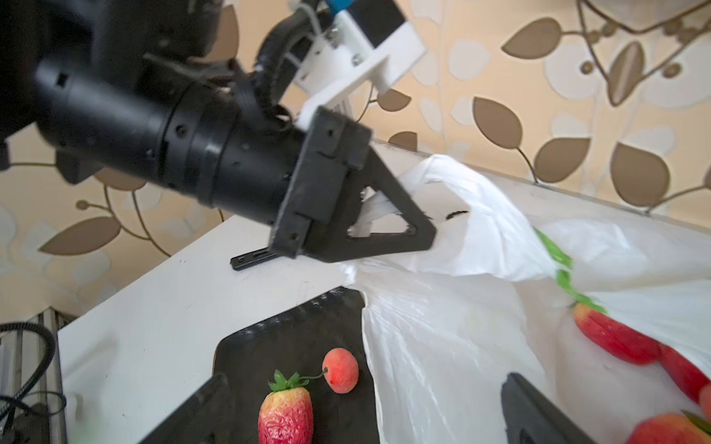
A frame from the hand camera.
the point at (x=302, y=354) range from camera (m) = 0.369
viewer distance to the point at (x=605, y=335) (m) = 0.293
spatial distance the point at (x=302, y=354) to the point at (x=630, y=182) (m) = 0.531
